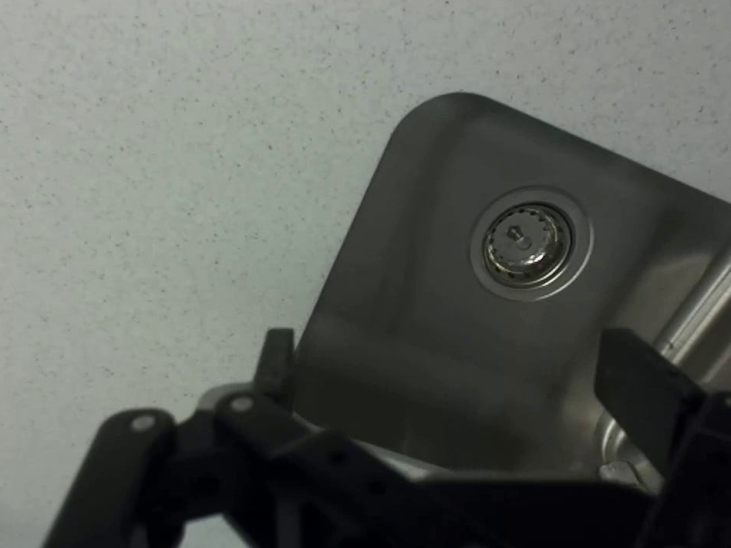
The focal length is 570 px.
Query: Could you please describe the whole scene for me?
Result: The view looks down on a stainless steel sink set into a pale, speckled counter. The sink has a round metal drain with a strainer, and part of a neighbouring basin or divider shows at the right. Dark gripper parts fill much of the bottom of the picture.
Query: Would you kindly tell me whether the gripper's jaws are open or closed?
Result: The jaws are open, with a wide gap between them.
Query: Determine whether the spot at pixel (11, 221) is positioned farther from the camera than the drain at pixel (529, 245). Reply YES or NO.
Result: NO
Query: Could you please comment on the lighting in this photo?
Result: The lighting is rather dim, especially toward the bottom of the picture.
